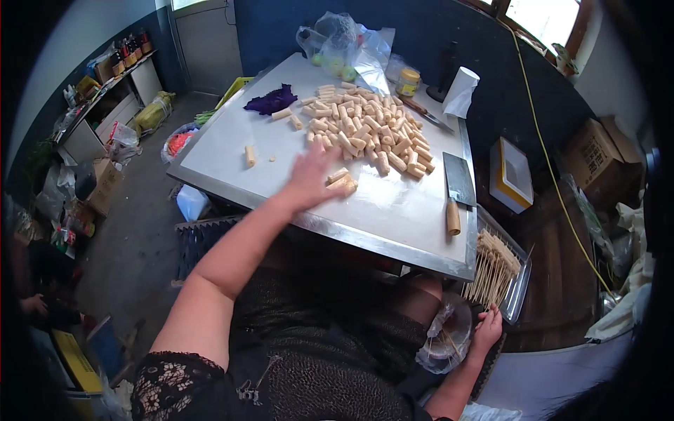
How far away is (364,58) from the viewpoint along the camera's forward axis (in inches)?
27.61

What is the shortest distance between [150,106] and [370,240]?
1825mm

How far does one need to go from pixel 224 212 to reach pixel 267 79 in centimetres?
54.6

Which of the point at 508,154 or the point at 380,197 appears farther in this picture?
the point at 508,154

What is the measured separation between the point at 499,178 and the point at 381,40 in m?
0.82

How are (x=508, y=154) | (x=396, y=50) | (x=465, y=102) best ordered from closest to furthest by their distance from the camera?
(x=465, y=102) < (x=396, y=50) < (x=508, y=154)

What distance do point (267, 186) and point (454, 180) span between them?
503 millimetres

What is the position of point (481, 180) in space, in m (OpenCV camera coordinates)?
(0.706, -0.110, 0.859)

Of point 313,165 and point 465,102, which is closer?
point 313,165

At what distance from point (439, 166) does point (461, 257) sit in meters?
0.27

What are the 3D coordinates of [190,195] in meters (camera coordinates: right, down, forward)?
(-0.570, -0.031, 0.721)

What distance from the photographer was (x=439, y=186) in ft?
1.75

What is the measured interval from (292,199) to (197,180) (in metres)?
0.30

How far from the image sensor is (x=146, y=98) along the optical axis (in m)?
1.16

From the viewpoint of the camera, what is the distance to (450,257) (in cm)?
44.0

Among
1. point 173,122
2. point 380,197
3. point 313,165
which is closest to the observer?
point 313,165

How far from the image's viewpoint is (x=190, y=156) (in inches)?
20.19

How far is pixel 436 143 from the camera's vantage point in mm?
619

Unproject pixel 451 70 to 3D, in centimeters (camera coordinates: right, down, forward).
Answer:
(50.3, -56.9, 69.5)

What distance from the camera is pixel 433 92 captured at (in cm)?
76.8

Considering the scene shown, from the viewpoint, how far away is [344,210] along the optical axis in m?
0.47

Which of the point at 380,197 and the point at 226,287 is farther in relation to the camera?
the point at 380,197

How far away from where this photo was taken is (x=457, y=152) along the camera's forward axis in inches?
24.14
